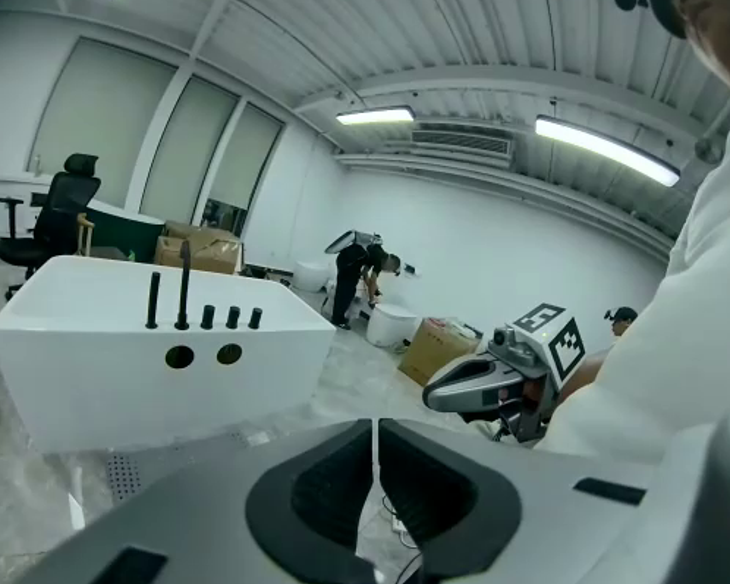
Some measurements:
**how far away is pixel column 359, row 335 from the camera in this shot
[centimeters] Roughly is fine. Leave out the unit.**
291

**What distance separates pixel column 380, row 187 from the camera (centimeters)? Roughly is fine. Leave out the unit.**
384

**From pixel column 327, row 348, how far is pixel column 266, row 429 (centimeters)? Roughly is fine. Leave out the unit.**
57

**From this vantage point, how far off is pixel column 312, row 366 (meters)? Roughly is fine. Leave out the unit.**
1.22

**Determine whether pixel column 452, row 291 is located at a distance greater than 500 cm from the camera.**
no

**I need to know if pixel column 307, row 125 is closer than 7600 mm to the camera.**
yes

